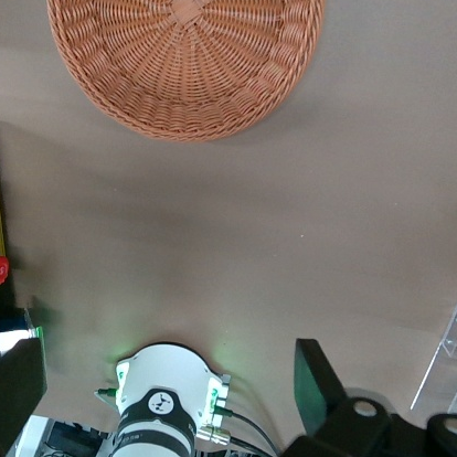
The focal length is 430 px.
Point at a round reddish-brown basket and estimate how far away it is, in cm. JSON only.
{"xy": [187, 35], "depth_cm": 50.6}
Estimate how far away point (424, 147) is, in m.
0.542
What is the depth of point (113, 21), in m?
0.505
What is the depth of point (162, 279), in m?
0.680
